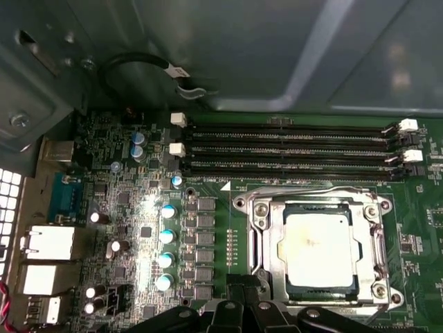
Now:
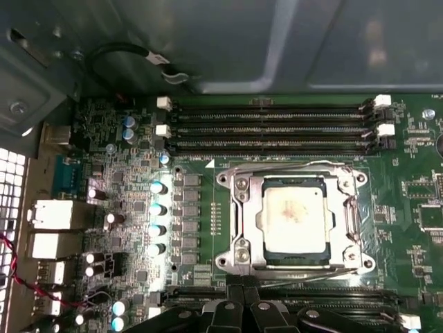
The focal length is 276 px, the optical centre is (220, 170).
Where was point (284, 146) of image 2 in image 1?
[304, 168]
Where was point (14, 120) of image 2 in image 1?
[12, 134]
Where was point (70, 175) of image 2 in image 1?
[69, 196]
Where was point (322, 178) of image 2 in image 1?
[347, 205]
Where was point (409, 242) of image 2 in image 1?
[437, 275]
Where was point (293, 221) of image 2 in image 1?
[317, 251]
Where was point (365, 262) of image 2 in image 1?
[393, 296]
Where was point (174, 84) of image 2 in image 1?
[189, 100]
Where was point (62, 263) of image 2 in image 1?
[58, 298]
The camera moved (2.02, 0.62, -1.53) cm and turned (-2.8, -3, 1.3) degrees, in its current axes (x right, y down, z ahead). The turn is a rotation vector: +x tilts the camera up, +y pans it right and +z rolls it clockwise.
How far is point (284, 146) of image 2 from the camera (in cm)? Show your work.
In image 1: (304, 168)
Lens distortion: small
Corrected for the turn = (304, 168) rotated by (2.8, 3, -1.3) degrees = (320, 152)
Shift in x = 320 − 284 = 36 px
Pixels from centre = 320 − 220 = 100 px
Depth = (focal length × move right − pixels from centre × move ahead) ÷ shift = (276 × 2.02 − 100 × (-1.53)) ÷ 36 = (557.52 − (-153)) ÷ 36 = 710.52 ÷ 36 = 19.7 cm
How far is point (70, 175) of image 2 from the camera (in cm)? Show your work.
In image 1: (69, 196)
Lens distortion: small
Corrected for the turn = (69, 196) rotated by (2.8, 3, -1.3) degrees = (88, 185)
Shift in x = 88 − 70 = 18 px
Pixels from centre = 88 − 220 = -132 px
Depth = (focal length × move right − pixels from centre × move ahead) ÷ shift = (276 × 2.02 − (-132) × (-1.53)) ÷ 18 = (557.52 − 201.96) ÷ 18 = 355.56 ÷ 18 = 19.8 cm
